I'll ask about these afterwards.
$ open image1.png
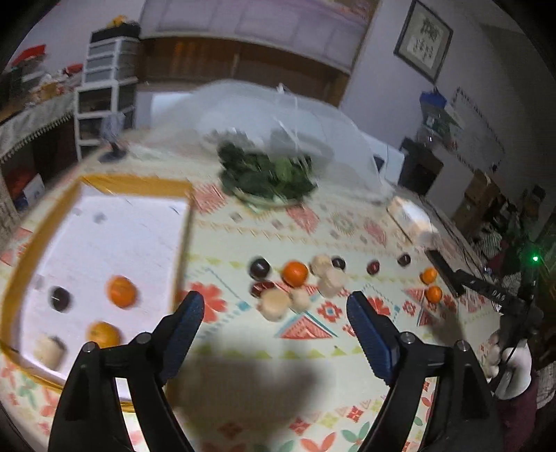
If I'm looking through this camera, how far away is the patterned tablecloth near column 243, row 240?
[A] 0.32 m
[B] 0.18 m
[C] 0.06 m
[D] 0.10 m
A

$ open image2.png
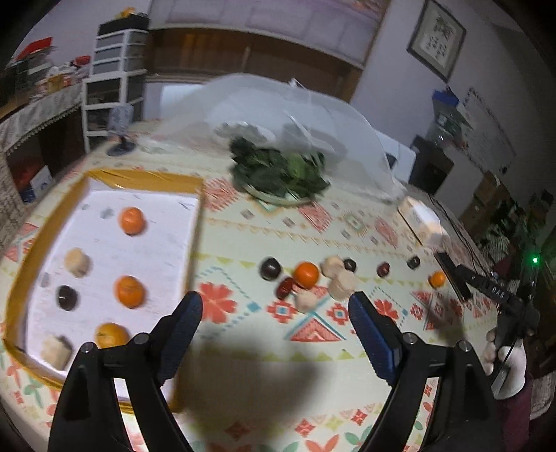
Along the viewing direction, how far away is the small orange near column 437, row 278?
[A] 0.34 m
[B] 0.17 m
A

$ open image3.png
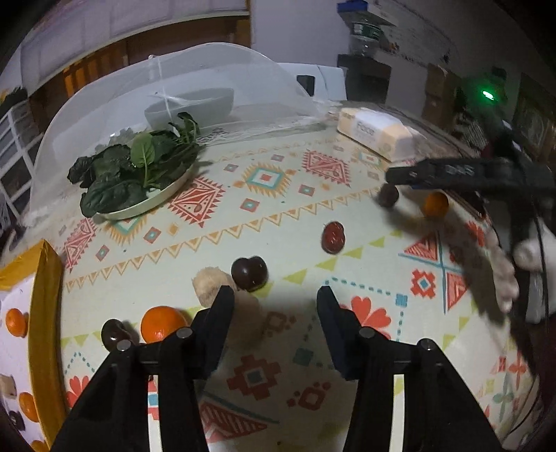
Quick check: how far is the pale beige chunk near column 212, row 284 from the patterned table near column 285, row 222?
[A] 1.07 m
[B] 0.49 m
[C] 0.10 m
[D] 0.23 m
C

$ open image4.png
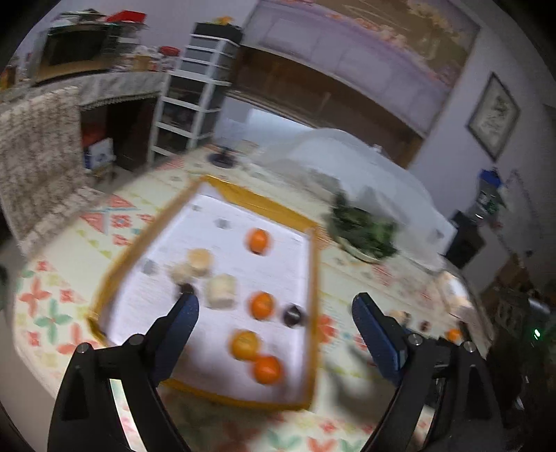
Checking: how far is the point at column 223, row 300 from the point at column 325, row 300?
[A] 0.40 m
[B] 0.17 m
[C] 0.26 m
B

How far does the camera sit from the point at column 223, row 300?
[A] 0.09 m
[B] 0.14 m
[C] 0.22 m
C

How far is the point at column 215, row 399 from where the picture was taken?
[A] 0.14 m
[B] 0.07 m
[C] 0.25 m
A

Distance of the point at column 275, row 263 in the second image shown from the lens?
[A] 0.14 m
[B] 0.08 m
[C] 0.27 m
C

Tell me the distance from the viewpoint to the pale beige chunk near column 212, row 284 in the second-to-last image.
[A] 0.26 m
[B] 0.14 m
B

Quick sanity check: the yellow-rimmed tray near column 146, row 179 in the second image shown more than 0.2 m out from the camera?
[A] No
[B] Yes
B

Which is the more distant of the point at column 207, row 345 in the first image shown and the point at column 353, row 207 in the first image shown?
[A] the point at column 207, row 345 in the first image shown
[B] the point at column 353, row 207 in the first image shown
B

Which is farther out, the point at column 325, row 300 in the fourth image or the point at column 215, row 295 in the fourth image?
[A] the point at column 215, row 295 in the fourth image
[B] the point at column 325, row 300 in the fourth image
B

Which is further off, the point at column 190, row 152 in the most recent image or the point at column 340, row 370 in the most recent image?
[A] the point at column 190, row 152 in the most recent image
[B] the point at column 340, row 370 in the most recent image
A

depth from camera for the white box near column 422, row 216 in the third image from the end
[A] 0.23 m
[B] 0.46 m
B

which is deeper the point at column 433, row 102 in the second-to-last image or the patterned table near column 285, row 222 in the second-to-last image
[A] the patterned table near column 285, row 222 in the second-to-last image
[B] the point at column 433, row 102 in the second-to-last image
B

